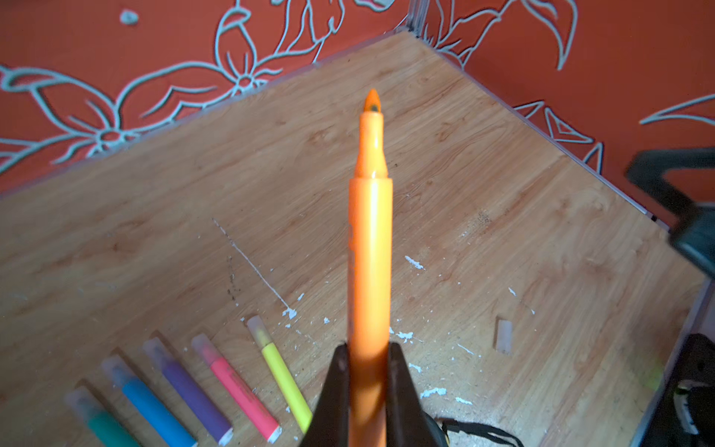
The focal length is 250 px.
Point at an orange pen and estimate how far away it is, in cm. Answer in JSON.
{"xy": [371, 185], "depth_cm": 7.9}
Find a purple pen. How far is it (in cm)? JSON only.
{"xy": [214, 421], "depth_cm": 25.2}
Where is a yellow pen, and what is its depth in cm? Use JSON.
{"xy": [281, 374], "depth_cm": 27.4}
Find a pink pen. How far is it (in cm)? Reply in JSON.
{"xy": [224, 371], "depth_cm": 27.0}
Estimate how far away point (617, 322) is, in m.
0.340
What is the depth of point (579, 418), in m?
0.287
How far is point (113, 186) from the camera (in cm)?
36.7
